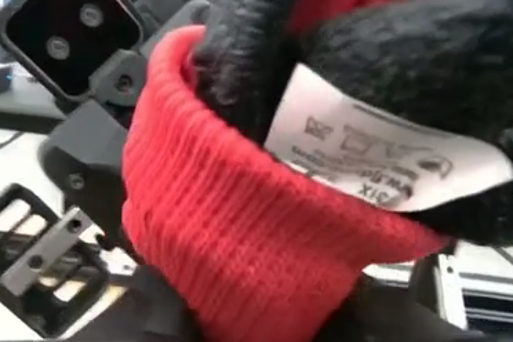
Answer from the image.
Q1. Set the gripper width for the white tag: how wide is it? [mm]
A1. about 14 millimeters

Q2. Compute the real length of the white tag. [mm]
A2. about 33 millimeters

